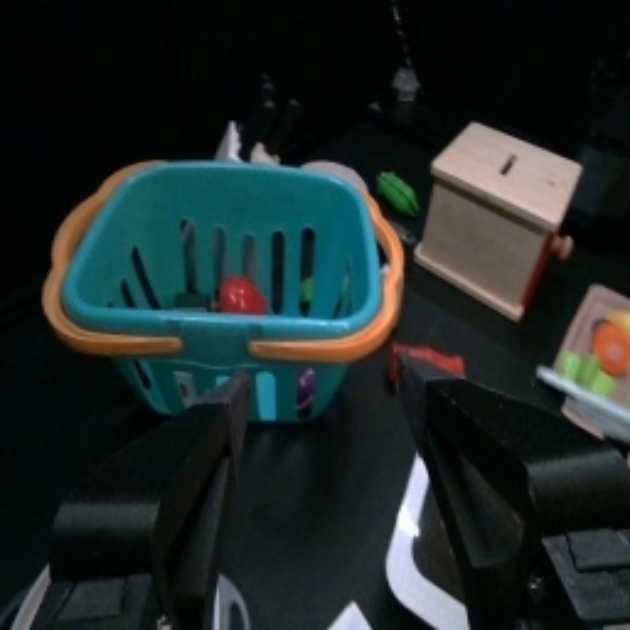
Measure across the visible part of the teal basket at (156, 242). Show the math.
Actual span ~ 25.6 cm
Edges: (51, 277), (397, 302)
Apparent span = sqrt((397 - 51)**2 + (302 - 277)**2) = 347 px
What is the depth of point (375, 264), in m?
0.300
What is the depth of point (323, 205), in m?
0.387
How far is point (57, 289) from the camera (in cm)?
27.8
